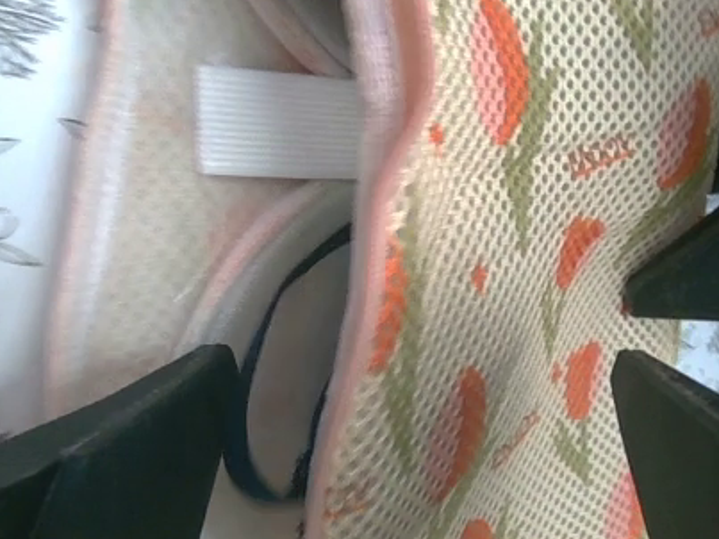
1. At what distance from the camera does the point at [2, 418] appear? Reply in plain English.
The depth of the point at [2, 418] is 0.152 meters.
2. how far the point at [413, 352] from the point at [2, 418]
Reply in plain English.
The distance separating the point at [413, 352] and the point at [2, 418] is roughly 0.087 meters.
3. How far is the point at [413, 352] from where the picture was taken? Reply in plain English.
The range from the camera to the point at [413, 352] is 0.140 meters.
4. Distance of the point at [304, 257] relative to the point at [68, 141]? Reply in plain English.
The 3D distance between the point at [68, 141] and the point at [304, 257] comes to 0.058 meters.
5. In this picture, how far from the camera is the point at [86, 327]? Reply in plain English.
The point at [86, 327] has a depth from the camera of 0.157 meters.
